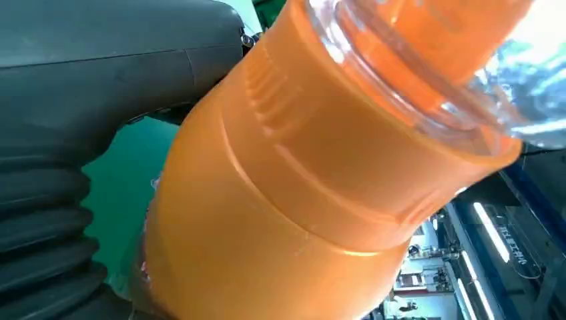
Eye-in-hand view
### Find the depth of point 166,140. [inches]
about 22 inches

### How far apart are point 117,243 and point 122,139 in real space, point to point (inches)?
about 6 inches

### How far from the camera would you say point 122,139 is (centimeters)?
about 45 centimeters

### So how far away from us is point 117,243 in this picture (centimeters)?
about 41 centimeters

